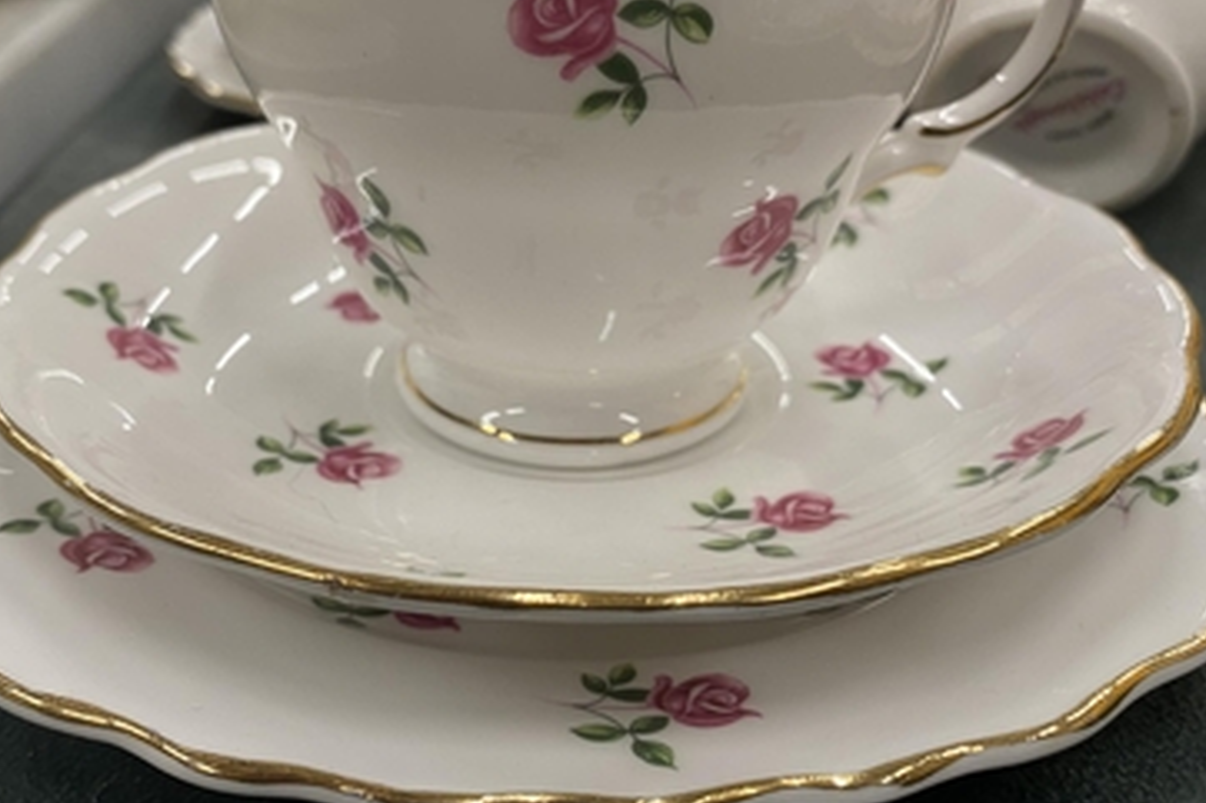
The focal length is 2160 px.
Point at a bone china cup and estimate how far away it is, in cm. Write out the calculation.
Pixel: (601, 68)
Endpoints: (268, 114), (1081, 1)
Apparent size = sqrt((1081 - 268)**2 + (114 - 1)**2) = 821 px
Real size ~ 9.5 cm
Distance from the camera = focal length * real size / apparent size = 2160 * 9.5 / 821 = 25.0 cm
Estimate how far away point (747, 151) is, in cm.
25.0
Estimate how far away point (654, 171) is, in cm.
24.8
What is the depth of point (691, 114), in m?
0.24
